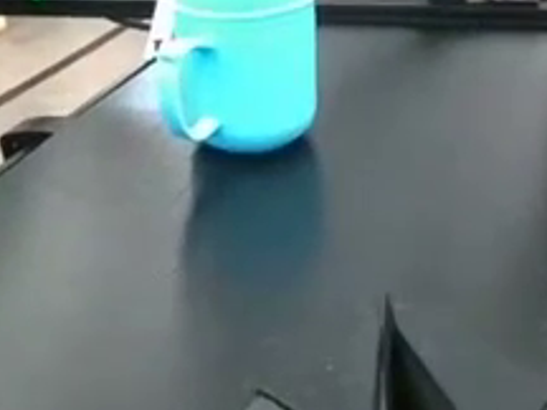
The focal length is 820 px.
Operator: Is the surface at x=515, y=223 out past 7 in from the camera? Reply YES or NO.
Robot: YES
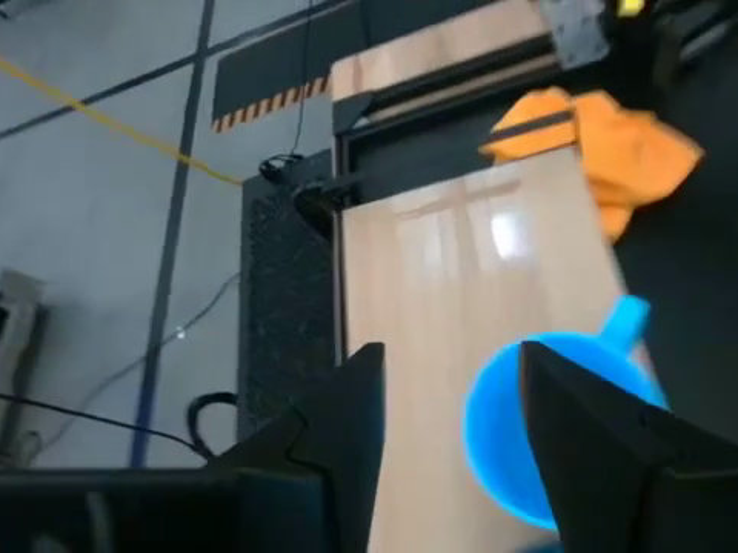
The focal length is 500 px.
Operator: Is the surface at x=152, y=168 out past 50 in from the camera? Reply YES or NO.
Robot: YES
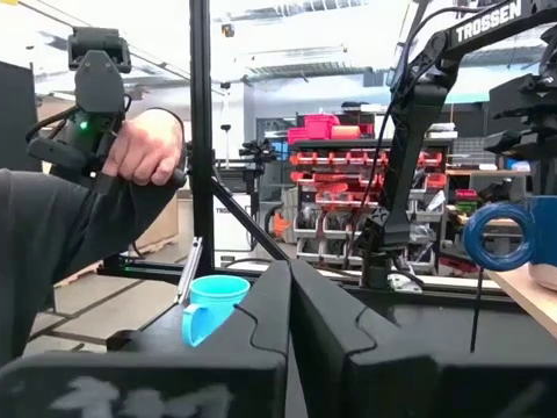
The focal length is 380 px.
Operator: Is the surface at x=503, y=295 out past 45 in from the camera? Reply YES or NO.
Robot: NO
